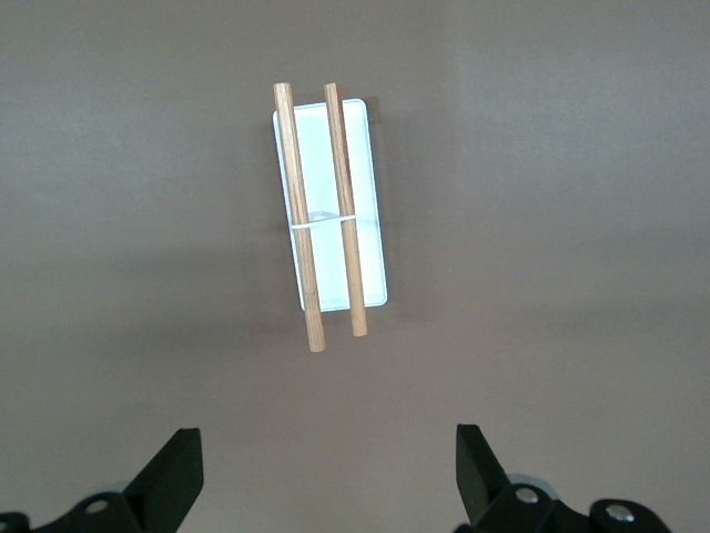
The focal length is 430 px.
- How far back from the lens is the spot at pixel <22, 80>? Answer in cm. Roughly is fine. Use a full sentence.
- The camera sees the spot at pixel <22, 80> at a depth of 48 cm.
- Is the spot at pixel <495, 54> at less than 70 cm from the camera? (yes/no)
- yes
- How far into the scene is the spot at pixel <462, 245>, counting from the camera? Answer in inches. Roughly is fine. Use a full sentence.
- Measured from the camera, the spot at pixel <462, 245> is 20 in away.
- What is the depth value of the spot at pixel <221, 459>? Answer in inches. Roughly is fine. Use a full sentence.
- From the viewpoint of this photo, the spot at pixel <221, 459> is 23 in away.
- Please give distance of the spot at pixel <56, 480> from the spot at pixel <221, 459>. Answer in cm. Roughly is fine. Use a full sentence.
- The segment joining the spot at pixel <56, 480> and the spot at pixel <221, 459> has a length of 23 cm.
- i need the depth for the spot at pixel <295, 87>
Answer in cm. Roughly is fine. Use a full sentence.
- In camera coordinates, the spot at pixel <295, 87> has a depth of 48 cm.
